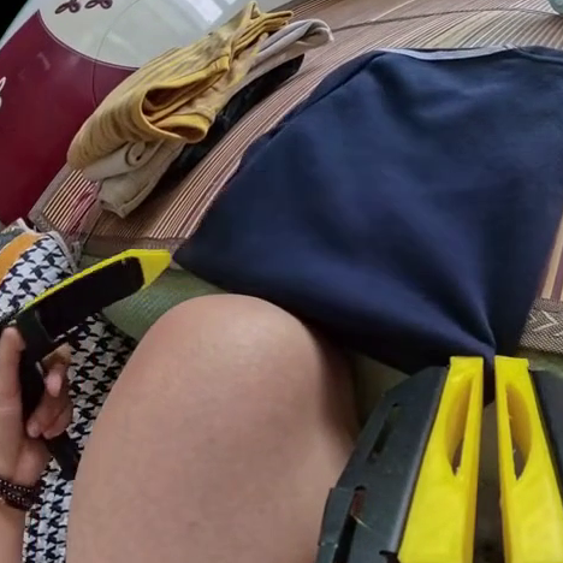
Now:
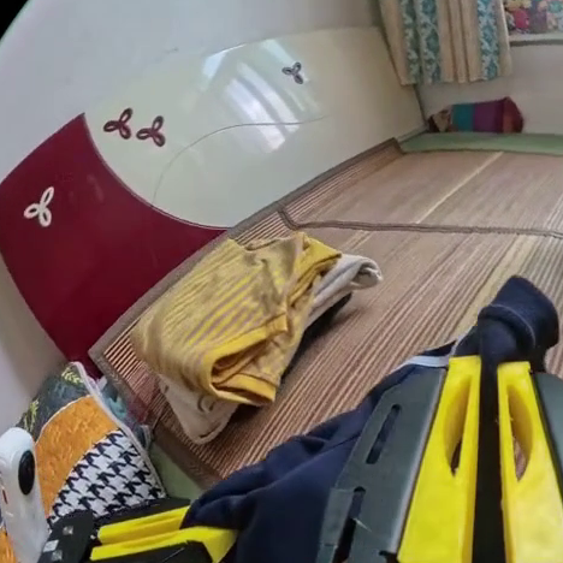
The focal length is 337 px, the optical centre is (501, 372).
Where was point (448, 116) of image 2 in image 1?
out of view
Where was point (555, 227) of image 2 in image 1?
[522, 7]
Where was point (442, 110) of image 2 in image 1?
out of view
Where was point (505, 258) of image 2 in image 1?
[466, 21]
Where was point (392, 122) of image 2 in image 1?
out of view
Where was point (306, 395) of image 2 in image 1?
[244, 135]
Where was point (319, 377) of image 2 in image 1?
[258, 119]
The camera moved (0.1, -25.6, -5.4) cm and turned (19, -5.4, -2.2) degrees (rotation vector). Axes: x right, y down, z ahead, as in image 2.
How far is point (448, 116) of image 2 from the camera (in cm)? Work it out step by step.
In image 1: out of view, so can't triangulate
Depth ≈ 154.1 cm
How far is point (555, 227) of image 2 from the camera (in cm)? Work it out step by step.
In image 1: (522, 7)
Lens distortion: too large to triangulate
Depth ≈ 77.0 cm
